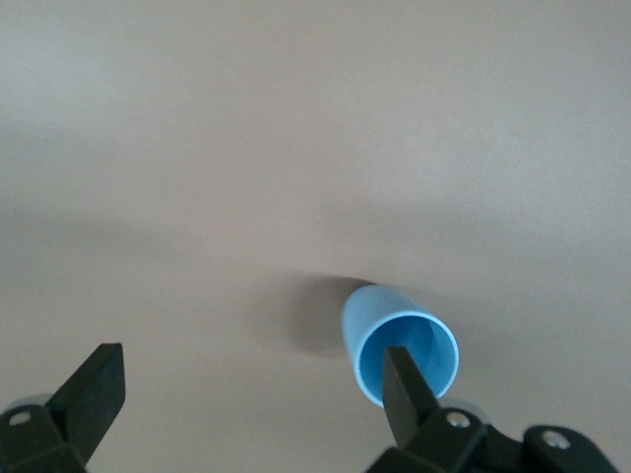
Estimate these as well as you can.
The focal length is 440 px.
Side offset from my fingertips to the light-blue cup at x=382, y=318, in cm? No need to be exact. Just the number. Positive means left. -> -8
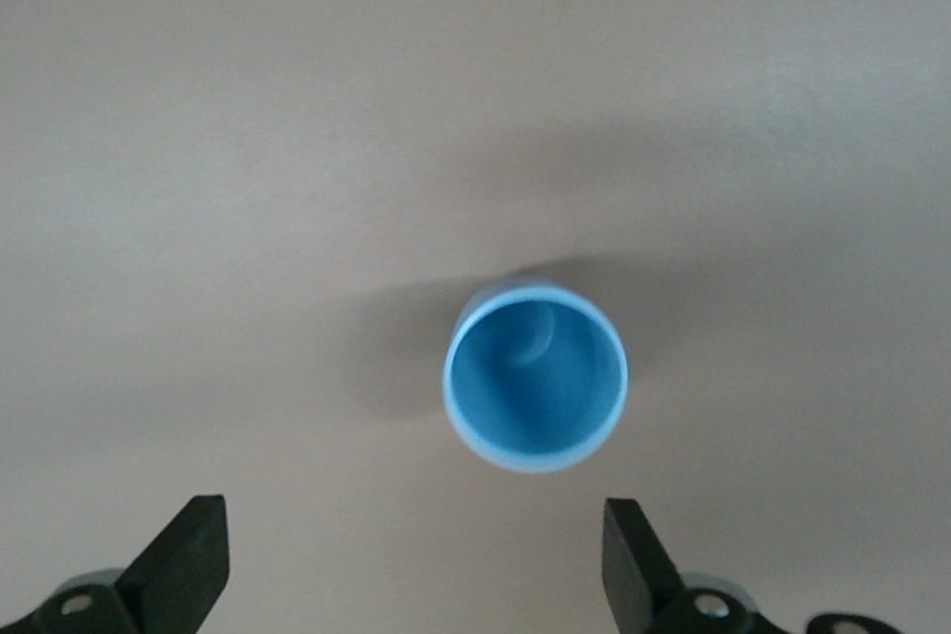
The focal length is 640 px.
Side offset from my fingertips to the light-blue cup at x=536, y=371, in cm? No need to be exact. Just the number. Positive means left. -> -6
